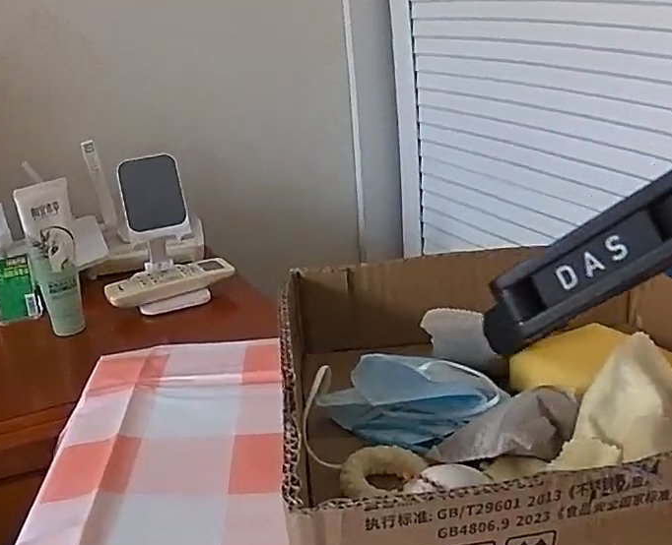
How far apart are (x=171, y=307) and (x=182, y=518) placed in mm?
406

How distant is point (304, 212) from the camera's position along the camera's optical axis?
108.3 centimetres

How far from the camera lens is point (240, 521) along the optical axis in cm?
34.2

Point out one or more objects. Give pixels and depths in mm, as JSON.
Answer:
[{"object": "orange-and-white check cloth", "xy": [168, 454], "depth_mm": 397}]

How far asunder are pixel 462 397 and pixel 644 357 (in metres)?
0.098

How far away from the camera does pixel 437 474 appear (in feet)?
0.902

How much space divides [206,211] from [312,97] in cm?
22.4

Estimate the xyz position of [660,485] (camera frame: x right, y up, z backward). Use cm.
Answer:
(12.3, -7.4, -24.7)

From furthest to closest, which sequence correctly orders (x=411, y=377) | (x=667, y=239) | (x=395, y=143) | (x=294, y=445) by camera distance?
1. (x=395, y=143)
2. (x=411, y=377)
3. (x=294, y=445)
4. (x=667, y=239)

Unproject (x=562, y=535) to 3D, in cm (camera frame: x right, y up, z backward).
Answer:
(8.6, -9.3, -25.0)

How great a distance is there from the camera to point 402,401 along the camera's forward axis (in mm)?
371

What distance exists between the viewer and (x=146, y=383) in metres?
0.475

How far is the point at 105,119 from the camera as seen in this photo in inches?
35.87

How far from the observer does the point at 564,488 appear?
0.793 feet

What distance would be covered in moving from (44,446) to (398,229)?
702mm

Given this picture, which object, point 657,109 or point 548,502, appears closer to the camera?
point 548,502

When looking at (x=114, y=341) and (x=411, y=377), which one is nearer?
(x=411, y=377)

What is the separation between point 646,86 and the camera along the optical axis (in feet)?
2.159
